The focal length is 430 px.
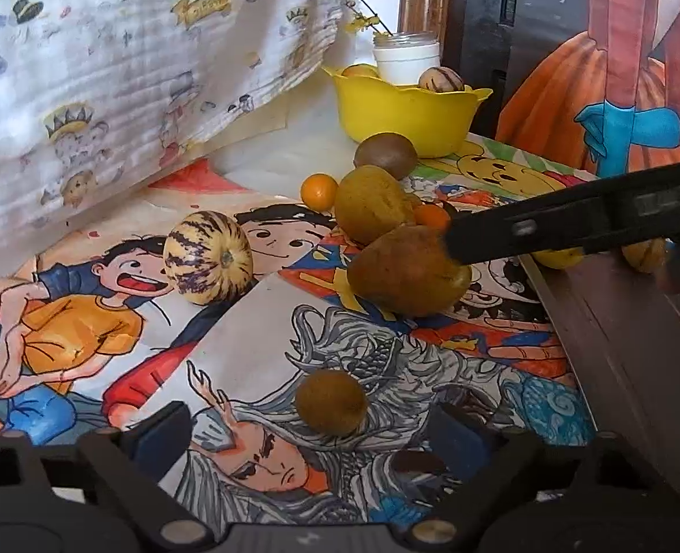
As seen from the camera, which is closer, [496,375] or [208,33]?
[496,375]

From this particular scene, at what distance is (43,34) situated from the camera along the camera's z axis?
15.6 centimetres

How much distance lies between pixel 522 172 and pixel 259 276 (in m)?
0.442

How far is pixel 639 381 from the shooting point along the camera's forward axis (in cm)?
21.5

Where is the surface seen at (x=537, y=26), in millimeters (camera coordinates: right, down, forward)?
(399, -497, 677)

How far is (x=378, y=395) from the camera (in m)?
0.191

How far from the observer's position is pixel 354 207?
297 millimetres

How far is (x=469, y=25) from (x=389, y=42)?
41.3 cm

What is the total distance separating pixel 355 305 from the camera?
24.6 cm

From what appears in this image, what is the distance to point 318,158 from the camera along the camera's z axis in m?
0.484

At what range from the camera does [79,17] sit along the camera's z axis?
17.1cm

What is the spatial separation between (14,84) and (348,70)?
1.390 ft

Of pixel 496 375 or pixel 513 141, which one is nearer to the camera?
pixel 496 375

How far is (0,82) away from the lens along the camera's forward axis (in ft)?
0.475

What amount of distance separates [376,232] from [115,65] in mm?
204

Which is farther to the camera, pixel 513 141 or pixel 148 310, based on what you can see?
pixel 513 141

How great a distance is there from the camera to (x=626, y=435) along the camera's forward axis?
0.179 meters

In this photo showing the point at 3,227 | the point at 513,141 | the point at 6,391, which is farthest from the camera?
the point at 513,141

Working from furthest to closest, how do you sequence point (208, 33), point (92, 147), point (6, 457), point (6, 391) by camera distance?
point (208, 33), point (92, 147), point (6, 391), point (6, 457)

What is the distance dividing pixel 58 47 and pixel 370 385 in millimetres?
241

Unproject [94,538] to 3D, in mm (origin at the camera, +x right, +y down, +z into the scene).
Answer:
(-36, 39, 47)

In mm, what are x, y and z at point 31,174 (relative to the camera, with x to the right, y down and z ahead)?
(-165, -58, 182)

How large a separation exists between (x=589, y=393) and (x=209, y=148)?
361mm
